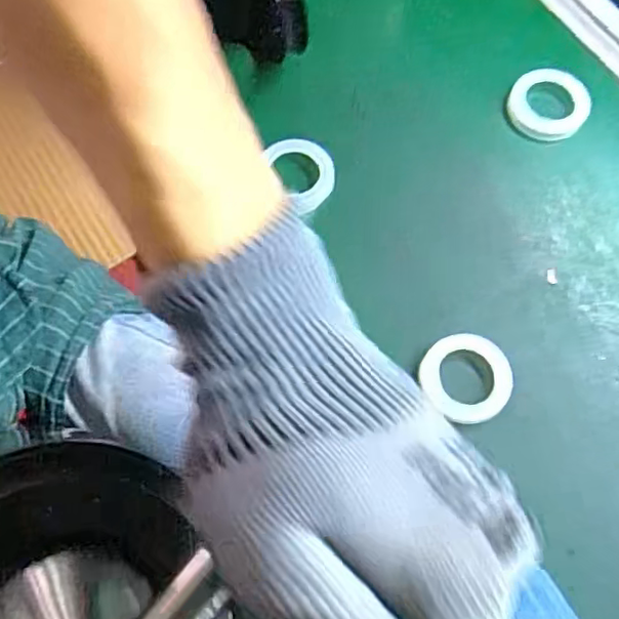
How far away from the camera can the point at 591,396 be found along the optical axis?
1.401 ft

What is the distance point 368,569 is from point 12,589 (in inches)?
4.99

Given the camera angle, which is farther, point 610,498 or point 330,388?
point 610,498

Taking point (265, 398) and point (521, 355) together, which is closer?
point (265, 398)

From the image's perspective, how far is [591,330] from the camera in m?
0.438

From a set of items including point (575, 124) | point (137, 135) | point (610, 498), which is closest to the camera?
point (137, 135)

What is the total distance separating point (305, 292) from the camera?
178 millimetres

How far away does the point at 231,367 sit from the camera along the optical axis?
0.167 m

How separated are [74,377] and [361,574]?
239 millimetres

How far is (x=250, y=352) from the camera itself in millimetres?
166

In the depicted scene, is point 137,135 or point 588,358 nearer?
point 137,135

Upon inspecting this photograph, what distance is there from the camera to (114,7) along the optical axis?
162mm

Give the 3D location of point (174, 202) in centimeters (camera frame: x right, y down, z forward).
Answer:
(-3.5, -2.7, 16.5)

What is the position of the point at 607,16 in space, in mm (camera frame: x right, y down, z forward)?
(253, -248, 547)

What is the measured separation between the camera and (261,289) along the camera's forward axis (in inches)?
6.67

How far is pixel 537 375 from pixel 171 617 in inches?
12.72

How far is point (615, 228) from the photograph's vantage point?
0.464 metres

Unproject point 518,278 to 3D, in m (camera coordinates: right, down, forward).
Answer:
(0.147, -0.022, 0.455)

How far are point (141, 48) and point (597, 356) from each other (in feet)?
1.213

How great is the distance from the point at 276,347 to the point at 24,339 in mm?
224

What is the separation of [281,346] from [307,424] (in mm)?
22

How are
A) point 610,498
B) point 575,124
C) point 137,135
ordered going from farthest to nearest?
point 575,124 → point 610,498 → point 137,135

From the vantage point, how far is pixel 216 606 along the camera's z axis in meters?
0.181
